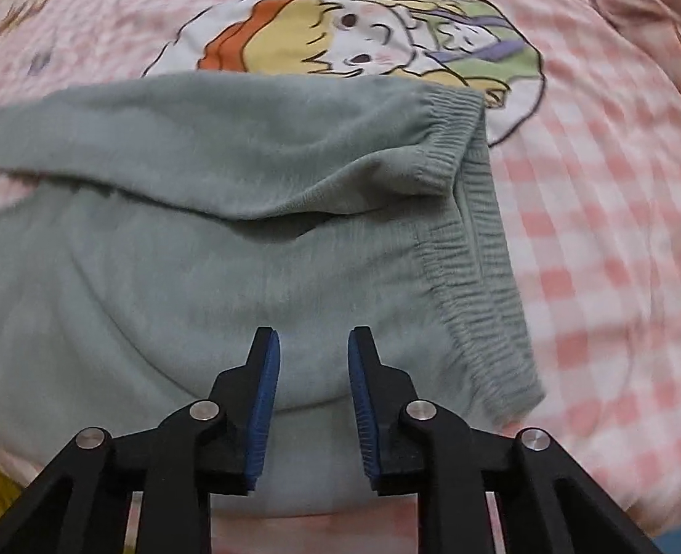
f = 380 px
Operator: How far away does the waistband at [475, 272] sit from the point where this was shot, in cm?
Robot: 15.6cm
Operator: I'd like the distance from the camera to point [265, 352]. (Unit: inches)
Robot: 4.1in
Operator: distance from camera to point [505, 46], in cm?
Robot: 23.6cm
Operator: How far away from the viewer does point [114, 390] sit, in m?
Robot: 0.158m
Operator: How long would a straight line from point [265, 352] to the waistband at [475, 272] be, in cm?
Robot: 9.7cm
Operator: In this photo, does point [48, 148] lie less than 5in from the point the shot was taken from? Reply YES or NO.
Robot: NO
